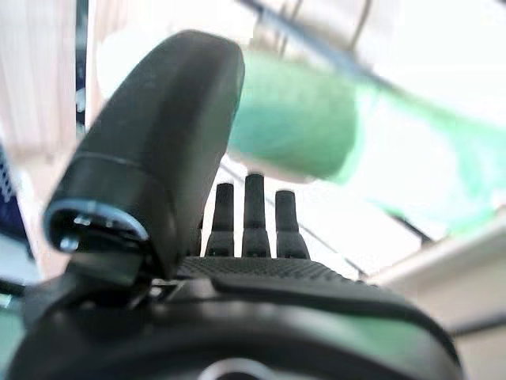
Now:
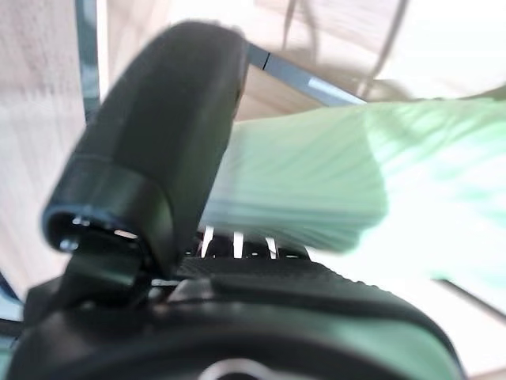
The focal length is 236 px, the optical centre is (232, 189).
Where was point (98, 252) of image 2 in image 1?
on the gripper
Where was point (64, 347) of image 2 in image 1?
on the gripper
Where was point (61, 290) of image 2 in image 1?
on the gripper
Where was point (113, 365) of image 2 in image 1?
on the gripper
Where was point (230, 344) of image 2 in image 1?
on the gripper
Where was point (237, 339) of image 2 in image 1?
on the gripper
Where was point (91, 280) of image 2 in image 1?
on the gripper
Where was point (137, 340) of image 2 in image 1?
on the gripper
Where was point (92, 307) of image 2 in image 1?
on the gripper
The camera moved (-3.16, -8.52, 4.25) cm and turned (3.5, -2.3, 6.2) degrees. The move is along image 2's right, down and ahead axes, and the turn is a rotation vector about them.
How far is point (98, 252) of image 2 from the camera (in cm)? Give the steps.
Match in image 1: it moves with the camera, so can't triangulate
Depth ≈ 5.2 cm
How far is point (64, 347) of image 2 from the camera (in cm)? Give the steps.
Match in image 1: it moves with the camera, so can't triangulate
Depth ≈ 4.2 cm
